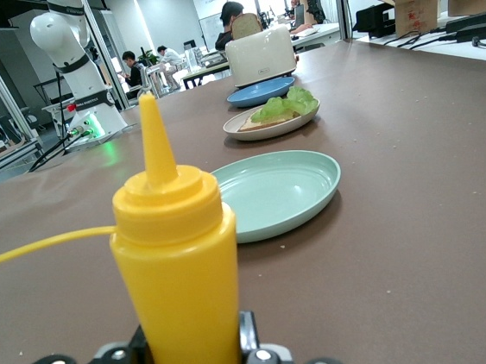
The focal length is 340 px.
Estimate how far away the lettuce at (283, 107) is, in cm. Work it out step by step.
Real size ≈ 11.9 cm
Edges: (255, 122), (311, 94)
Apparent size = √((311 - 255)² + (122 - 94)²) = 63 px
Distance = focal length × real size / apparent size = 340 × 11.9 / 63 = 64.2 cm
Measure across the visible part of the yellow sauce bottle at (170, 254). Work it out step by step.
Real size ≈ 3.7 cm
Edges: (115, 257), (236, 252)
Apparent size = √((236 - 115)² + (257 - 252)²) = 121 px
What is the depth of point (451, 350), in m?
0.187
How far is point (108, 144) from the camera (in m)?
1.047
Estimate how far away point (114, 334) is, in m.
0.281
